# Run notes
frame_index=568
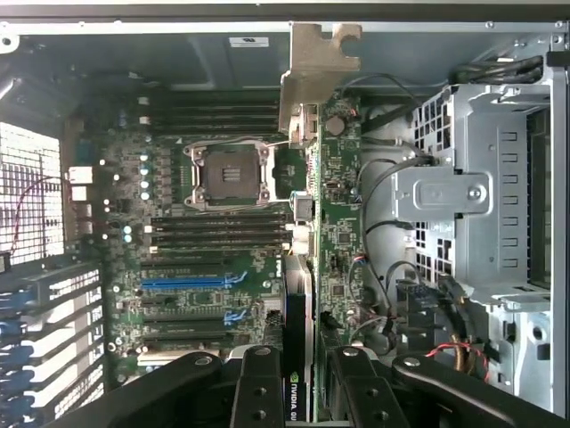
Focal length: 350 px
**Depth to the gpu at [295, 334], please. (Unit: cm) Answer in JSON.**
{"value_cm": 13.4}

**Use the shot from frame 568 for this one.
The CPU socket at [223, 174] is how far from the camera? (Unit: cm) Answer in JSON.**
{"value_cm": 38.1}

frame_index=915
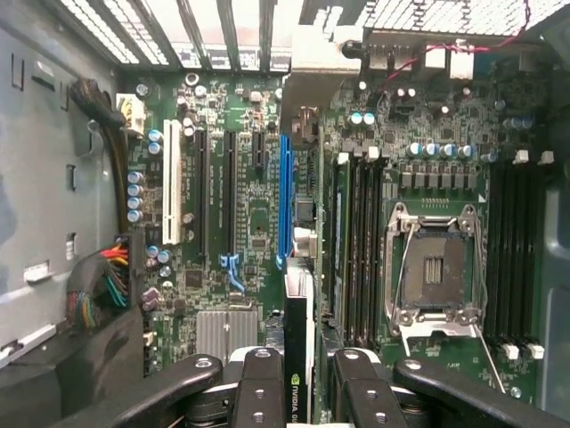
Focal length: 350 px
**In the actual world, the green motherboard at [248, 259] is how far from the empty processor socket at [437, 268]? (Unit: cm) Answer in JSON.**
{"value_cm": 14.6}

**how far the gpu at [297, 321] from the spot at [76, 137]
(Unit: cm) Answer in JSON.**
{"value_cm": 16.7}

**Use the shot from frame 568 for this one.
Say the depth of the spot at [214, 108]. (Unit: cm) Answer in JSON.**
{"value_cm": 37.9}

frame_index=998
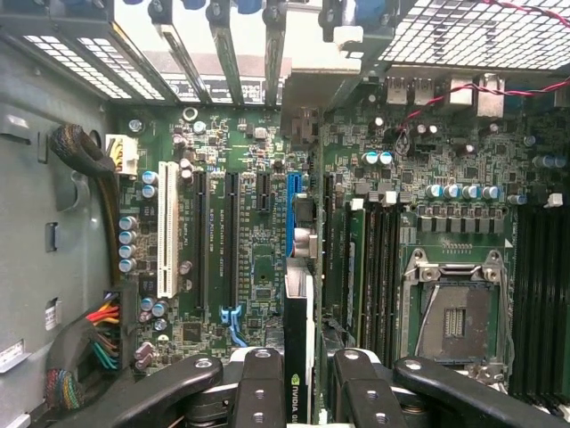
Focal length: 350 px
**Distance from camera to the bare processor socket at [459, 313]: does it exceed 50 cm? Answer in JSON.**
{"value": false}

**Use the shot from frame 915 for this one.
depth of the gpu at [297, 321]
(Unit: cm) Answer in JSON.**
{"value_cm": 12.5}

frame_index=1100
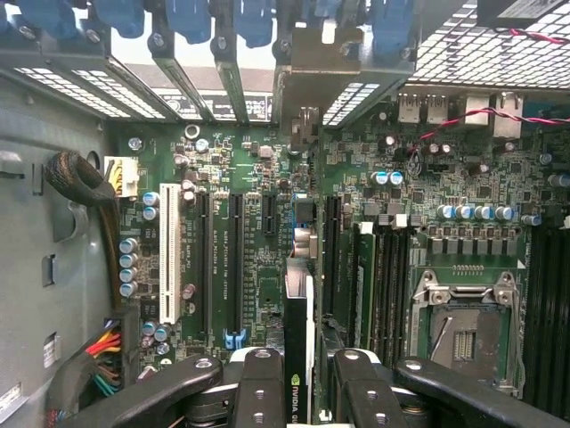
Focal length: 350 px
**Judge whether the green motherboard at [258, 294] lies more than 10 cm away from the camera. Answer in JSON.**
{"value": true}

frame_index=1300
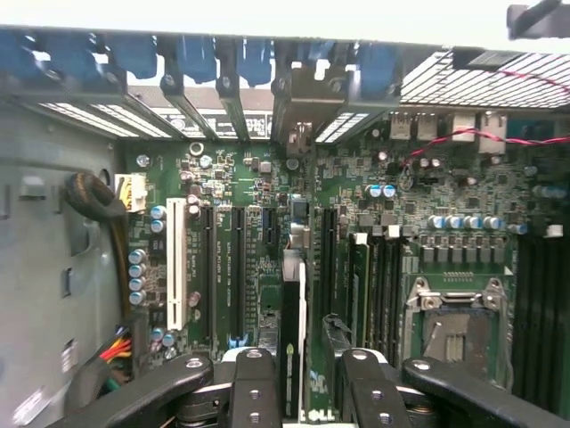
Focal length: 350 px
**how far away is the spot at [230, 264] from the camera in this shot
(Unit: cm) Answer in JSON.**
{"value_cm": 24.1}

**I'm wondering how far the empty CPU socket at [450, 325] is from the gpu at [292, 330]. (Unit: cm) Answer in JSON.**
{"value_cm": 14.4}

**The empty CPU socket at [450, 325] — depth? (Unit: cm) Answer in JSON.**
{"value_cm": 25.1}

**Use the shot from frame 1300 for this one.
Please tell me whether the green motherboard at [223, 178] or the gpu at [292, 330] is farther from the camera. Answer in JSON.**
{"value": "green motherboard"}

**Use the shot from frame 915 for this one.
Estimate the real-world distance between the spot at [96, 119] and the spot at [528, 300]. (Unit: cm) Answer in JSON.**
{"value_cm": 33.1}

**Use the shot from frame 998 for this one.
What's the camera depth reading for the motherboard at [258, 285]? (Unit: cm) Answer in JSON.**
{"value_cm": 23.8}

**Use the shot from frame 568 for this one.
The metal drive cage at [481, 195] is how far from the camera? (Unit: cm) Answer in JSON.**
{"value_cm": 31.1}

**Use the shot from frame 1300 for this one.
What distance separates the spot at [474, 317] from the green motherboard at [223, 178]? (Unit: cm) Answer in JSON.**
{"value_cm": 20.5}

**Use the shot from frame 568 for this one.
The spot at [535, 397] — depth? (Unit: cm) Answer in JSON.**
{"value_cm": 27.4}

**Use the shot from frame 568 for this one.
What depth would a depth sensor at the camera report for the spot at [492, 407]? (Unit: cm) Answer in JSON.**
{"value_cm": 7.8}

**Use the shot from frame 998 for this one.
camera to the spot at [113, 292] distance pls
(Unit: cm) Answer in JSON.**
{"value_cm": 21.0}

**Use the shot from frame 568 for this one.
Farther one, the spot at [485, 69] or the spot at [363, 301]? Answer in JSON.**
{"value": "spot at [363, 301]"}

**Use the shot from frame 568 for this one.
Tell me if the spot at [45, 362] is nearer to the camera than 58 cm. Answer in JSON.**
{"value": true}

